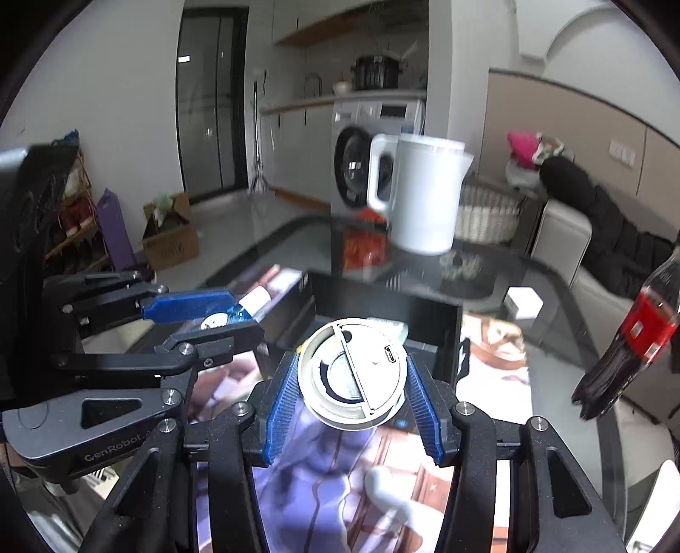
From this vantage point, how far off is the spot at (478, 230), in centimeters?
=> 88.2 centimeters
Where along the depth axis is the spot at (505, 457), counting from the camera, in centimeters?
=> 6.3 centimeters
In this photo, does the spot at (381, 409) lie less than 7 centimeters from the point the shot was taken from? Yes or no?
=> no
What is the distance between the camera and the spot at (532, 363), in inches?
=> 10.8 inches
